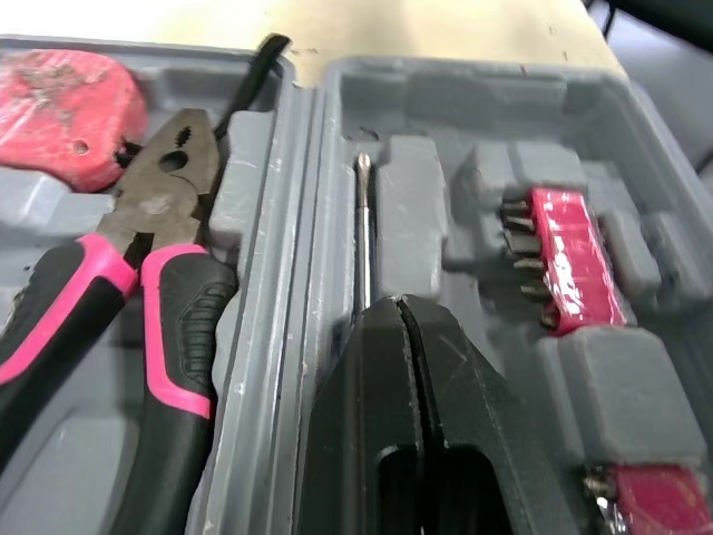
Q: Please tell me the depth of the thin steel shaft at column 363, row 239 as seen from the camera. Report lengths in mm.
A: Somewhere near 123 millimetres.
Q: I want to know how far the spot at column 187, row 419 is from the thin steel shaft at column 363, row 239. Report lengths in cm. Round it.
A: That's roughly 6 centimetres.
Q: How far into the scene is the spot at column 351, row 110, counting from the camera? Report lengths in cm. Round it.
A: Close to 16 centimetres.
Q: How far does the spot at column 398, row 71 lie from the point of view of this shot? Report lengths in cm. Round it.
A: About 16 centimetres.
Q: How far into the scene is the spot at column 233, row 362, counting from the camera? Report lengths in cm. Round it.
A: Estimated at 10 centimetres.
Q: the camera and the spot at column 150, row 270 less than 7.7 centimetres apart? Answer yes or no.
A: no
